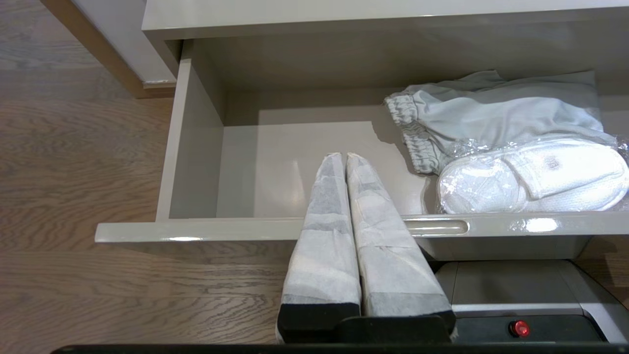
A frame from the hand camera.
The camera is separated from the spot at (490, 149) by 50.5 centimeters.
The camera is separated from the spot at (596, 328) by 57.3 centimeters.
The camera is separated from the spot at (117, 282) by 89.2 centimeters.
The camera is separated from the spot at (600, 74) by 54.5 centimeters.
